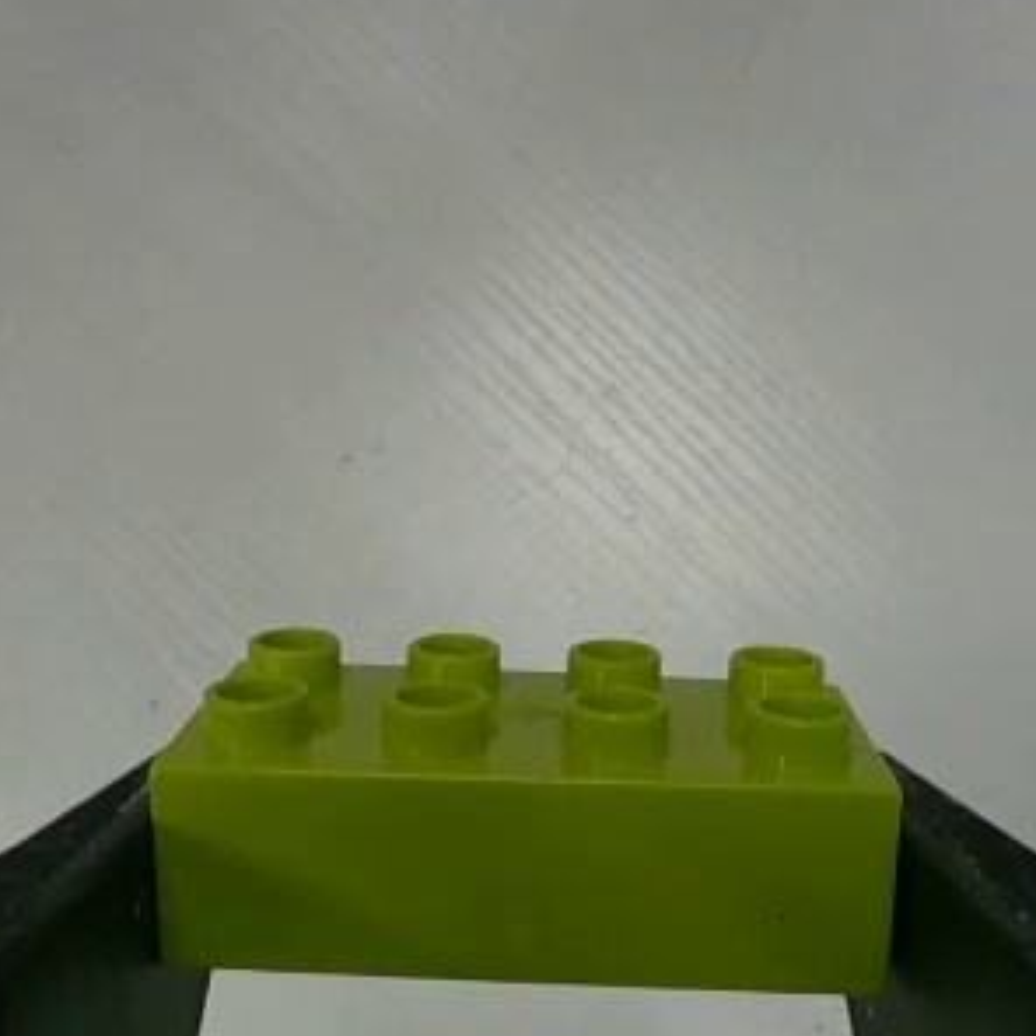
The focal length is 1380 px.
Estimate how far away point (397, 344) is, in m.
0.312
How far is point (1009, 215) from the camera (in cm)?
31.2
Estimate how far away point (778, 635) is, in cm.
29.5
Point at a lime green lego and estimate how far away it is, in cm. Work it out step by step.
Location: (442, 813)
Edge pixels: (151, 793), (896, 824)
Apparent size = √((896 − 151)² + (824 − 793)²) = 746 px
Physical size ≈ 6.3 cm
Depth = focal length × physical size / apparent size = 1380 × 6.3 / 746 = 11.7 cm
